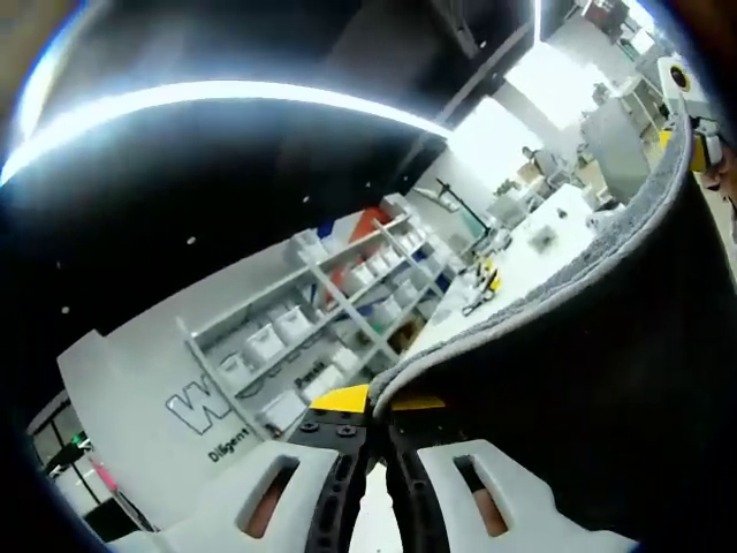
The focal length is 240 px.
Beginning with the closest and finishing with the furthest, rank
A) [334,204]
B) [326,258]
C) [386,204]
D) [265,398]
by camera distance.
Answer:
[265,398]
[326,258]
[334,204]
[386,204]

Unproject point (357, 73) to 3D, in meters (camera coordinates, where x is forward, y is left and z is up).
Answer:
(2.053, 0.183, 2.264)

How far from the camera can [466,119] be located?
14.440 ft

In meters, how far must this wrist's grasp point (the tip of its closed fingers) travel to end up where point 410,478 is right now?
0.078

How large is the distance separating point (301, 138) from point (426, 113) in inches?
102.46

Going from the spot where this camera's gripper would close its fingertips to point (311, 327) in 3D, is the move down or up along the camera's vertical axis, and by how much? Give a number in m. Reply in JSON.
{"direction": "down", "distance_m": 0.454}

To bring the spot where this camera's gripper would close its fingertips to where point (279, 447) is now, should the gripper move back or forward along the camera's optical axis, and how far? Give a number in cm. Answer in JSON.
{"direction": "back", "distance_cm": 7.0}

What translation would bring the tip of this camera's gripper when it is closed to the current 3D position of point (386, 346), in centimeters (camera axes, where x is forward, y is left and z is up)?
(236.3, -13.6, -71.3)

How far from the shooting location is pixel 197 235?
83.63 inches

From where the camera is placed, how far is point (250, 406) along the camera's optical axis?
1968 millimetres

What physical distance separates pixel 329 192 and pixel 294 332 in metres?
2.421

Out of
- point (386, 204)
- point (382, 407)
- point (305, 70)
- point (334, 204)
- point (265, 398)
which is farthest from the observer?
point (386, 204)

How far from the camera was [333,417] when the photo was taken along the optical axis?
76 millimetres

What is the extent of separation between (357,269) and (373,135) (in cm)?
207.6

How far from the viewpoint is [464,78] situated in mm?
3251

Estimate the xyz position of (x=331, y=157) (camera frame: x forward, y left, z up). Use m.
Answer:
(3.027, 0.583, 1.592)

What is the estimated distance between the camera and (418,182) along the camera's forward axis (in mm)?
5960

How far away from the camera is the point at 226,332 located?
6.835ft

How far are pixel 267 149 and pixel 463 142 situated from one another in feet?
14.521

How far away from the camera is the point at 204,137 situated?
1.445 meters

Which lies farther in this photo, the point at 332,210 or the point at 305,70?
the point at 332,210

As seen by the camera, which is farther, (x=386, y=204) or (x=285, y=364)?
(x=386, y=204)

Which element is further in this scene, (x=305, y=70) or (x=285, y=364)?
(x=285, y=364)

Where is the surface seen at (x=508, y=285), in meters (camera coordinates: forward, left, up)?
(0.896, -0.556, -0.047)

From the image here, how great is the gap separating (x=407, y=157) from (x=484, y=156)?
178.4 cm

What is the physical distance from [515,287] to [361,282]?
2297mm

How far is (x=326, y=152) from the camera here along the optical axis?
9.493ft
